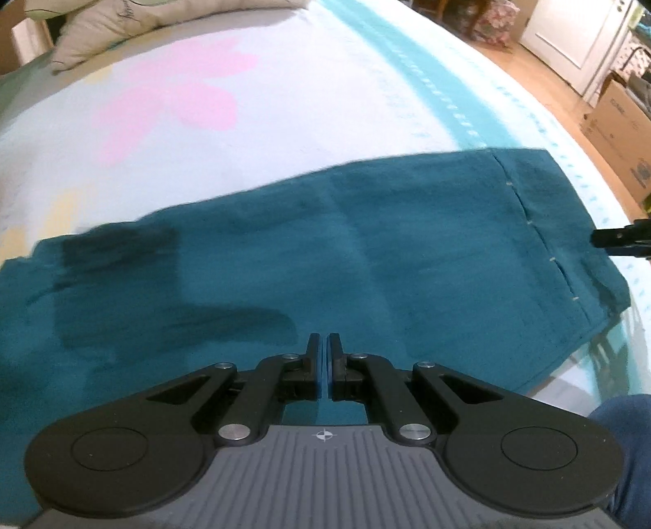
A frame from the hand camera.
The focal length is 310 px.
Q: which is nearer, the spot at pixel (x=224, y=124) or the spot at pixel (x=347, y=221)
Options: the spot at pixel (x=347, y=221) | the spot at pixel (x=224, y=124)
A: the spot at pixel (x=347, y=221)
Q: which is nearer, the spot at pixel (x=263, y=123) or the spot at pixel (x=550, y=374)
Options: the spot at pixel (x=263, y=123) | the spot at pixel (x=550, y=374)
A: the spot at pixel (x=550, y=374)
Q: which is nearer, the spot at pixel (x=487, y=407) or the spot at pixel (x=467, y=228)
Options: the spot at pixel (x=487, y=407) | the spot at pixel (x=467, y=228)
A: the spot at pixel (x=487, y=407)
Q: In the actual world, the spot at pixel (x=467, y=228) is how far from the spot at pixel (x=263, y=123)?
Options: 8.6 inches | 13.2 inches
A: 8.6 inches
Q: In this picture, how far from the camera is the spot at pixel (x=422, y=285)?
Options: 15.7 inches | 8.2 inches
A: 8.2 inches
